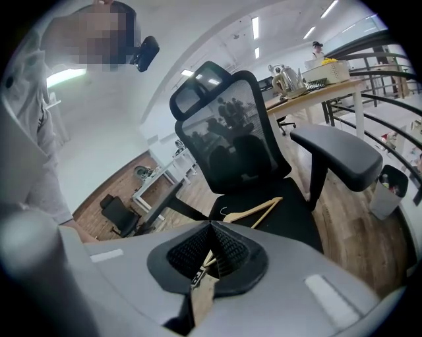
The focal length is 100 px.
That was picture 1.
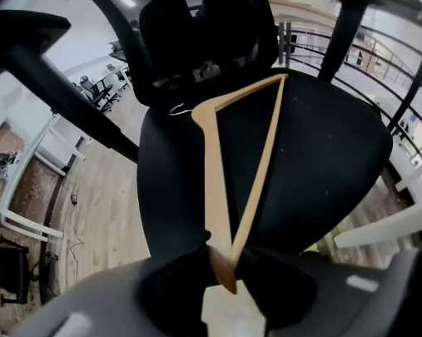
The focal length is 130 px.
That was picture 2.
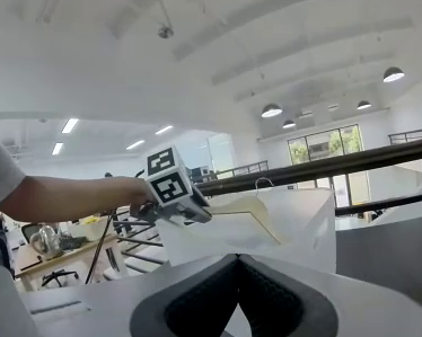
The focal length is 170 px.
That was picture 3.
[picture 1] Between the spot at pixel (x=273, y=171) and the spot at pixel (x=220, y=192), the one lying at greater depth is the spot at pixel (x=220, y=192).
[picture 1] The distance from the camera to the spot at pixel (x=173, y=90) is 3.1 meters.
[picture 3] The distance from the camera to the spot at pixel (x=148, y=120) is 2.9 meters.
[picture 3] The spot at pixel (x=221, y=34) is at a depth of 2.9 meters.
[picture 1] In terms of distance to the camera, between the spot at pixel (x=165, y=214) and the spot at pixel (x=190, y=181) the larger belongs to the spot at pixel (x=190, y=181).
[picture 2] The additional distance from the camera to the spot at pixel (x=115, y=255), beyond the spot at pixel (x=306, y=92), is 0.4 meters.
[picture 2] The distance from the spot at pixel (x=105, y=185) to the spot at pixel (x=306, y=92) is 1.4 meters.
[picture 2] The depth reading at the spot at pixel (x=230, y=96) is 0.2 meters.
